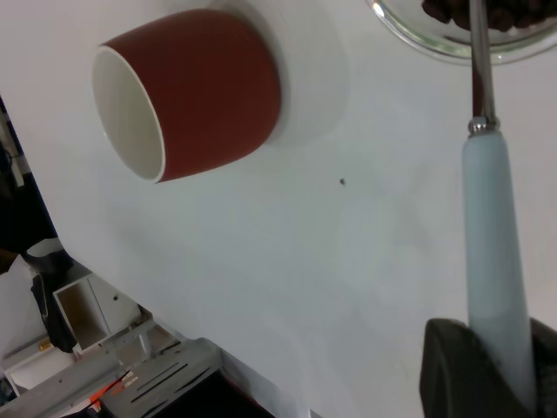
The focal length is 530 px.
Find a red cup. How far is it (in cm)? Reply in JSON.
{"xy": [186, 86], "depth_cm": 28.1}
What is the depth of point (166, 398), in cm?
129.7
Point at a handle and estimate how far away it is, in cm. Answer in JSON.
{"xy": [498, 313], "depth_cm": 10.9}
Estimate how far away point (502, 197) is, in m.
0.114
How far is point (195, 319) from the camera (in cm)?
59.6
